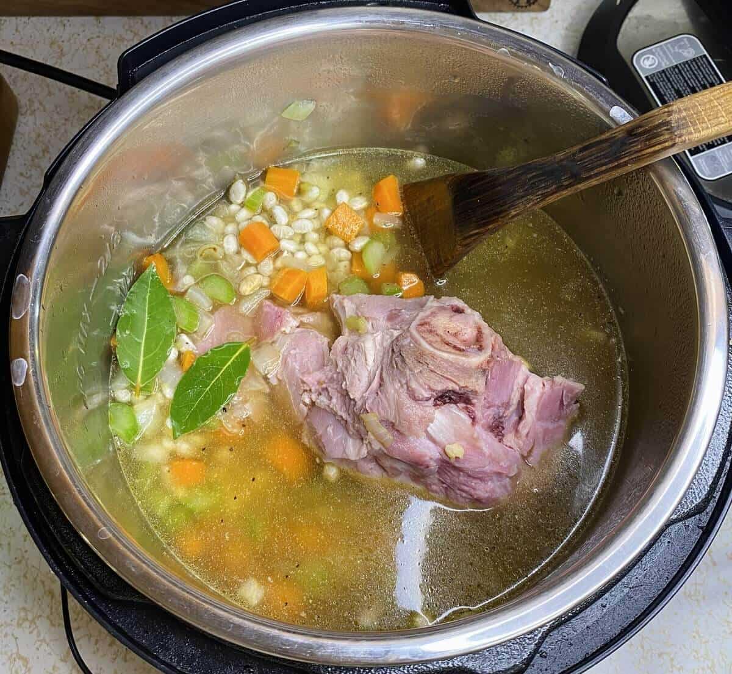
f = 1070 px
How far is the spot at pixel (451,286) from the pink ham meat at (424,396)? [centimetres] 6.3 centimetres.
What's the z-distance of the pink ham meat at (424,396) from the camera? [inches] 14.2 inches.
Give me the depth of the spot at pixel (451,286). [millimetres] 409 millimetres.
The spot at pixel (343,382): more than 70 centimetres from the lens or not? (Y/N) N.
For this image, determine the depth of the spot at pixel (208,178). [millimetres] 410 millimetres.
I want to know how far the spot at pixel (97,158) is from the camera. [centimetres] 34.6 centimetres.
